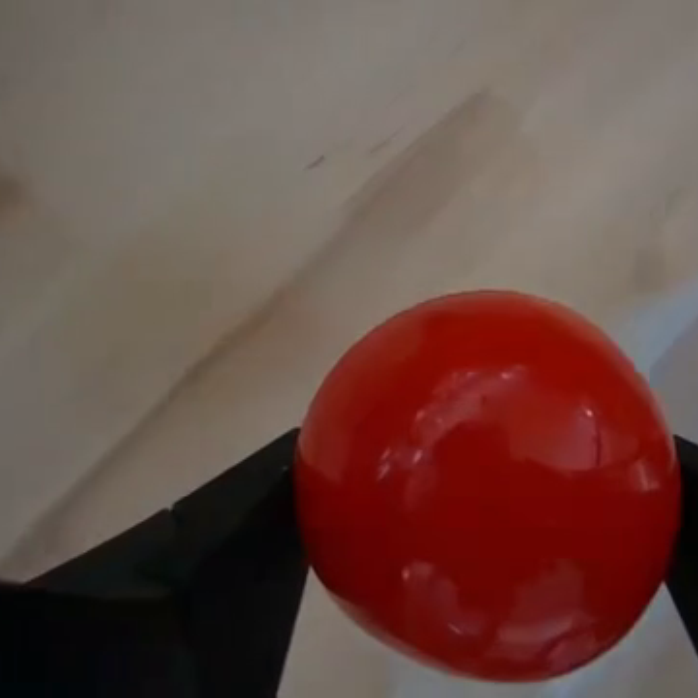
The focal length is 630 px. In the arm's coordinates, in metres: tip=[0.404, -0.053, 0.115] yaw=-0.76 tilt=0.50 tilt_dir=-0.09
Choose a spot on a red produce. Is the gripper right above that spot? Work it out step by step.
Red produce: pixel (487, 481)
Going straight down, the gripper lands at: (479, 465)
Error right in the picture ≈ -0.017 m
Error up in the picture ≈ 0.006 m (measured in the arm's xy plane; from this camera angle, the point appears below the landing spot)
Picture right, in the arm's axes = (cos(yaw), sin(yaw)) = (cos(-0.76), sin(-0.76)) = (0.725, -0.689)
Picture up, in the arm's axes = (-sin(yaw), cos(yaw)) = (0.689, 0.725)
Move = error right × picture right + error up × picture up = -0.017 × (0.725, -0.689) + 0.006 × (0.689, 0.725) = (-0.008, 0.016) m
Goal = tip + move = (0.404, -0.053) + (-0.008, 0.016) = (0.396, -0.037) m
Distance to move = √((-0.008)² + 0.016²) = 0.018 m
Lined up (within 0.02 m)? 0.018 < 0.02, so yes
